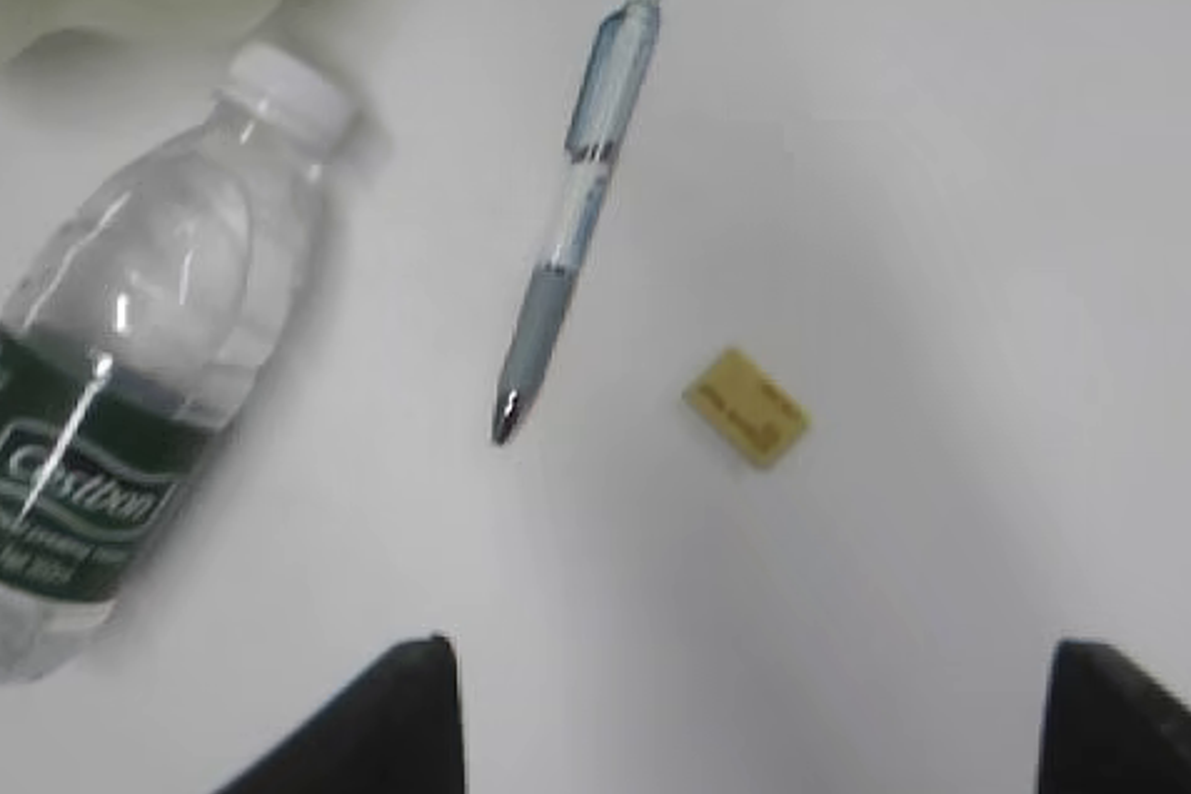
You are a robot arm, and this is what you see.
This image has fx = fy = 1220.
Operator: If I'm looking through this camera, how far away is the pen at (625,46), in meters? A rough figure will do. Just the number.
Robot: 0.35
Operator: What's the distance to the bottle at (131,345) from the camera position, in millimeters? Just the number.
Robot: 297
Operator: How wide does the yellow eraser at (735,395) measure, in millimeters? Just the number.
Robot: 22
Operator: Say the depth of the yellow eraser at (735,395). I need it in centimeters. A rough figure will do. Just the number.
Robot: 35
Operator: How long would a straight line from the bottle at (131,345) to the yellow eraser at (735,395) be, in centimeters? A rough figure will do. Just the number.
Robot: 16
